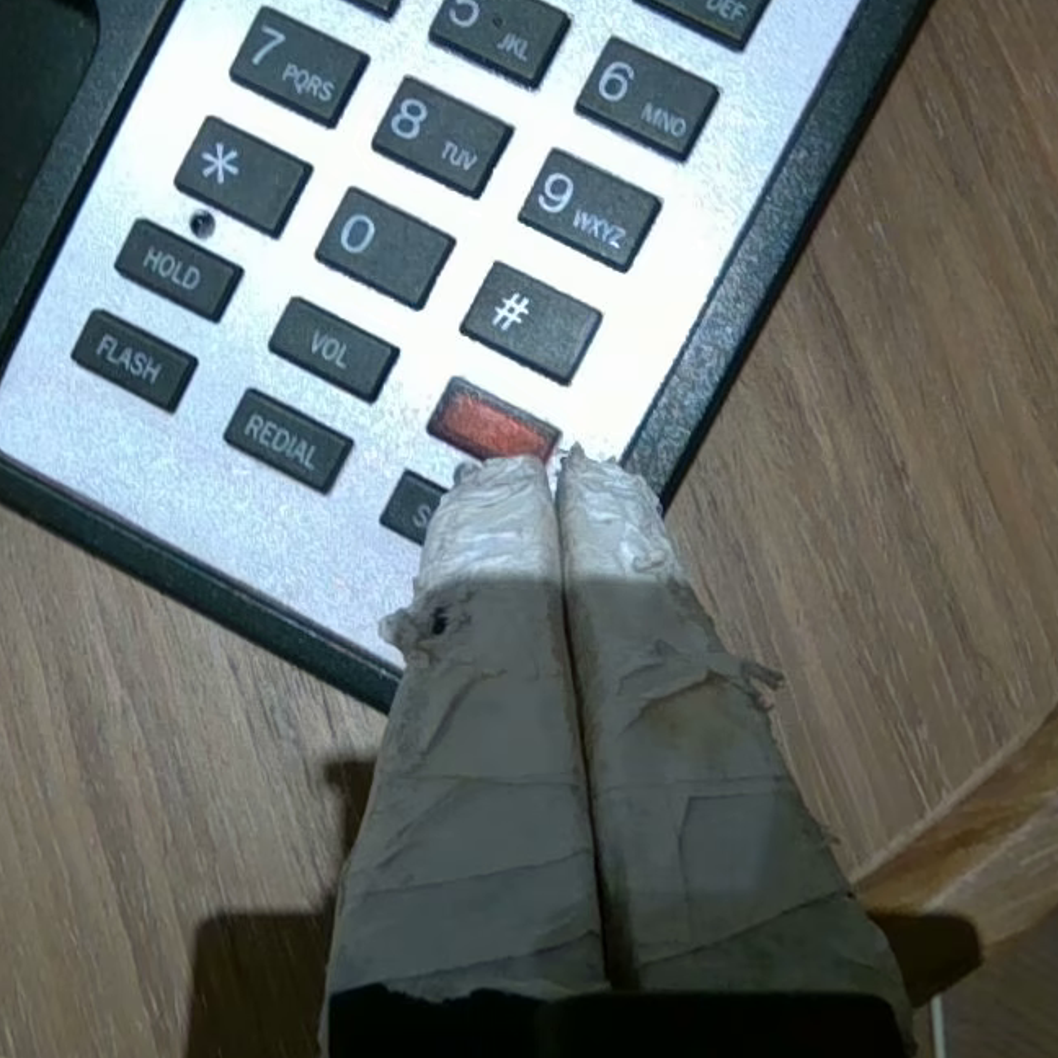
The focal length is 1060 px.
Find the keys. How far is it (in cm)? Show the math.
Location: (391, 240)
Endpoints: (332, 222), (436, 275)
Span in pixels = sqrt((436 - 332)^2 + (275 - 222)^2) = 117 px
Physical span: about 1.5 cm
Distance from the camera = focal length * physical span / span in pixels = 1060 * 1.5 / 117 = 13.6 cm
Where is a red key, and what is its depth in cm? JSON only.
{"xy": [488, 420], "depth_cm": 13.0}
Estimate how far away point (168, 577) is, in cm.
13.4
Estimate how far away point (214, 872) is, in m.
0.154
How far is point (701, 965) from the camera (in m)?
0.069
